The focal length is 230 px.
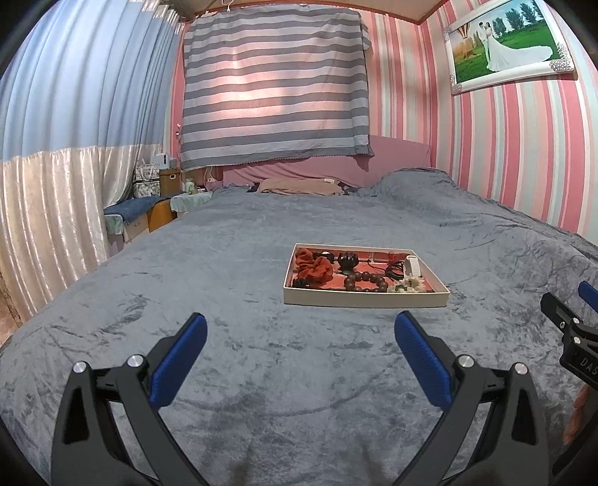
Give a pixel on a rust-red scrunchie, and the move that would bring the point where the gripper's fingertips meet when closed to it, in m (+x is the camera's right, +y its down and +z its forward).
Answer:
(313, 268), offset (0.031, 0.015, 0.360)

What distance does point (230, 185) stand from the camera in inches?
73.75

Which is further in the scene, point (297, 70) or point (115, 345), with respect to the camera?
point (297, 70)

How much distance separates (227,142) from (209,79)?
69.6cm

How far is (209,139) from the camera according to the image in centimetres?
182.4

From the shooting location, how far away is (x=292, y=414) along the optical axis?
0.203 meters

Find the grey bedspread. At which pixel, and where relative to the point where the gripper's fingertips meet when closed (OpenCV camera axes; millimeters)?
[232, 262], offset (-171, 8, 439)

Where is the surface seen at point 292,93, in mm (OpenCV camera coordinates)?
(-65, -1331, 1711)

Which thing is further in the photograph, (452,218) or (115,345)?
(452,218)

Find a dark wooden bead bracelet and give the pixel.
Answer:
[365,281]

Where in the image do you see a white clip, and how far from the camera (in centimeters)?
(413, 266), 45.6 centimeters

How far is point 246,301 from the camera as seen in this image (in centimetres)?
41.0

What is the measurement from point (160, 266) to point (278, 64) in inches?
79.03

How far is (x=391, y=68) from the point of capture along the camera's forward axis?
1691 mm

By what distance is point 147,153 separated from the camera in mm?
1805

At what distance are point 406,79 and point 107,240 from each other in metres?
3.023

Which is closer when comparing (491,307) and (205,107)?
(491,307)

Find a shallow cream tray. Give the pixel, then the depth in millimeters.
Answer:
(364, 300), 393 millimeters

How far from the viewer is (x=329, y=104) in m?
1.743

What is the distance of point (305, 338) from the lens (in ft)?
1.064

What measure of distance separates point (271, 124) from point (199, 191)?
3.006 ft

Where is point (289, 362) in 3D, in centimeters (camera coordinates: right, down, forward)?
(-1.3, 15.6, 27.8)
